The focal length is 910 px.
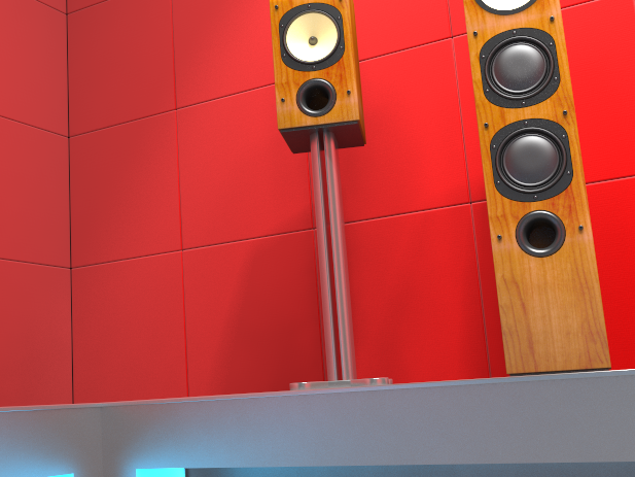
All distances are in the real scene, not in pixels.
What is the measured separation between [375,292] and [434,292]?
18cm

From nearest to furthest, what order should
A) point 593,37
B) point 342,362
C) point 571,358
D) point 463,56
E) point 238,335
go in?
point 571,358, point 342,362, point 593,37, point 463,56, point 238,335

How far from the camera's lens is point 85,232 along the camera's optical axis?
327 cm

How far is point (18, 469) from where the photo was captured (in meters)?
1.89

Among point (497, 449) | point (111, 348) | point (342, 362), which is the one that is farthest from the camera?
point (111, 348)

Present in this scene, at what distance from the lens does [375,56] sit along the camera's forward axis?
2.82 metres

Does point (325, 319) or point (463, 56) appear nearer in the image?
point (325, 319)

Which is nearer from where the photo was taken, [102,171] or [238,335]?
[238,335]

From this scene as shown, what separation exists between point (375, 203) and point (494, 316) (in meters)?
0.49

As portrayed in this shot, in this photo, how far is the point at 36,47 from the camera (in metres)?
3.27

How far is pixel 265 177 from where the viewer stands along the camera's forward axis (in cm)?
295

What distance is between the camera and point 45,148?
10.7 ft

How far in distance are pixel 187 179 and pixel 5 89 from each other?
725 mm

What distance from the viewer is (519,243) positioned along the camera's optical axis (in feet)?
6.50

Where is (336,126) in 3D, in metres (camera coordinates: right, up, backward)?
(0.04, 0.28, -2.25)

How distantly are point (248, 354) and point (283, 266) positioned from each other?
303mm

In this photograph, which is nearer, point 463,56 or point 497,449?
point 497,449

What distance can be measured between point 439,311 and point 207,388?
820 mm

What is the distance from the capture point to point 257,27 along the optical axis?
9.96 feet

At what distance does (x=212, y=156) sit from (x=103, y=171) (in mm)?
477

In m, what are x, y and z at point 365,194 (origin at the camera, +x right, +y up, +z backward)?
(0.14, 0.13, -2.78)

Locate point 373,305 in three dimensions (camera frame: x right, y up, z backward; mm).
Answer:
(162, -196, -2724)

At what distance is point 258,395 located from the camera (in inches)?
77.0
